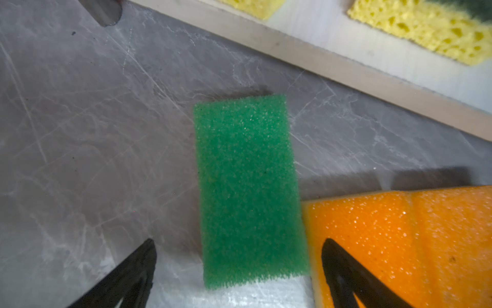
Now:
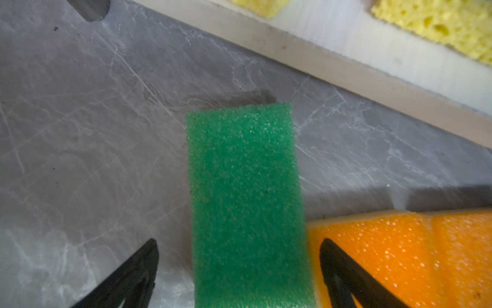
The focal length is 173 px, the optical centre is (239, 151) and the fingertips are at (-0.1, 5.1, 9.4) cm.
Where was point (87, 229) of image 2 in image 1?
[104, 211]
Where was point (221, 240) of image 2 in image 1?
[225, 215]
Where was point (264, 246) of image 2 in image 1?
[264, 219]
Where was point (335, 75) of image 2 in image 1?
[321, 66]
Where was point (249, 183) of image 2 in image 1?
[250, 164]
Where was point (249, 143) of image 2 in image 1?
[249, 130]
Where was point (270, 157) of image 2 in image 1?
[268, 141]
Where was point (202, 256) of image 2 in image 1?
[210, 228]
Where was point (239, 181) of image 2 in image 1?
[241, 163]
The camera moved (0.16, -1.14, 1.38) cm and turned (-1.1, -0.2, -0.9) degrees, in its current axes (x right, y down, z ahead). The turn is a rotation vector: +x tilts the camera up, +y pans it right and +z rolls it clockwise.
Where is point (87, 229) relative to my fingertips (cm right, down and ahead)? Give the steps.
In image 1: (104, 211)
Lens distortion: small
Without the rotation = (104, 211) rotated by (1.1, 0.2, 0.9) degrees = (105, 205)
Disparity in y = 205 - 229 = -24 px
Pixels from centre = 205 - 151 = 54 px
Depth = (focal length · move down - pixels from centre · move ahead) / disparity = (173 · (-1.14) - 54 · 1.38) / (-24) = (-197.22 - 74.52) / (-24) = -271.74 / (-24) = 11.3 cm
Right of the camera ≈ -10.0 cm
Down from the camera ≈ 4.8 cm
Offset = (right, down, depth) - fingertips = (-10.0, 4.8, 11.3) - (-0.1, 5.1, 9.4) = (-9.9, -0.3, 1.9) cm
Between the fingers? no
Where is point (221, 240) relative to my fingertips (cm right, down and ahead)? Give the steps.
In image 1: (225, 215)
Lens distortion: small
Without the rotation = (225, 215) rotated by (1.1, 0.2, 0.9) degrees = (225, 211)
Disparity in y = 211 - 240 = -29 px
Pixels from centre = 211 - 151 = 60 px
Depth = (focal length · move down - pixels from centre · move ahead) / disparity = (173 · (-1.14) - 60 · 1.38) / (-29) = (-197.22 - 82.8) / (-29) = -280.02 / (-29) = 9.7 cm
Right of the camera ≈ -1.1 cm
Down from the camera ≈ 4.7 cm
Offset = (right, down, depth) - fingertips = (-1.1, 4.7, 9.7) - (-0.1, 5.1, 9.4) = (-1.0, -0.4, 0.3) cm
Between the fingers? yes
